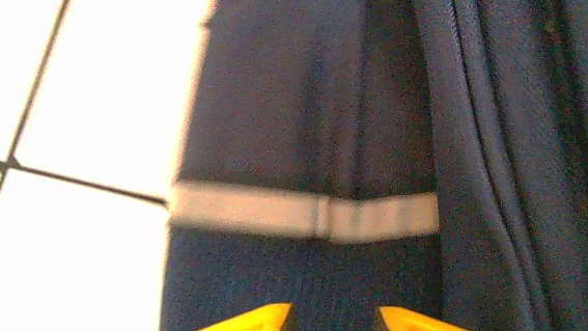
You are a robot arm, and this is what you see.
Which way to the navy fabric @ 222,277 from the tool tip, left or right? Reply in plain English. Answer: To grasp the navy fabric @ 222,277, the jaws have to slide left.
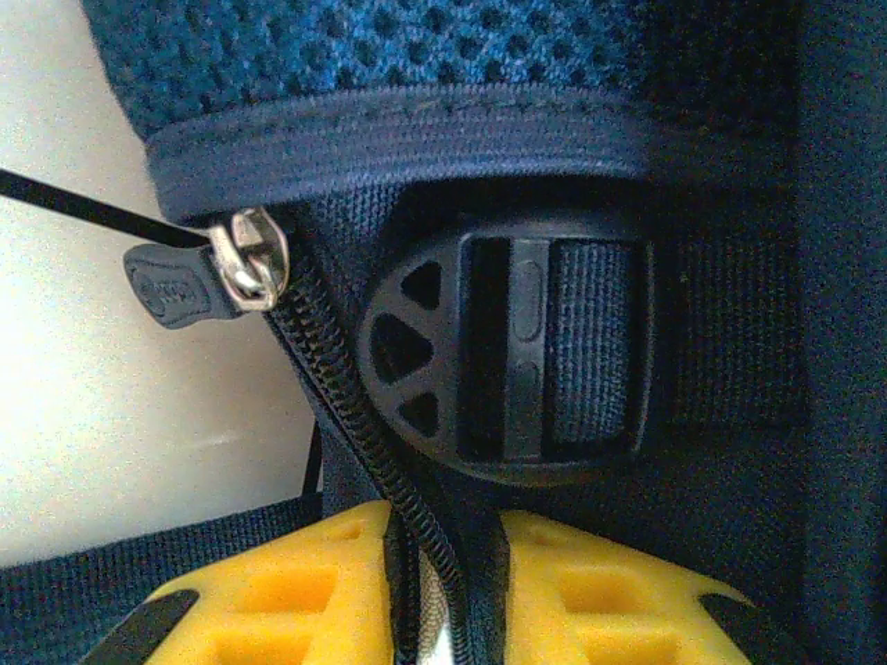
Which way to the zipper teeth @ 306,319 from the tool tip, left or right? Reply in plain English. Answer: To grasp the zipper teeth @ 306,319, the jaws have to slide left.
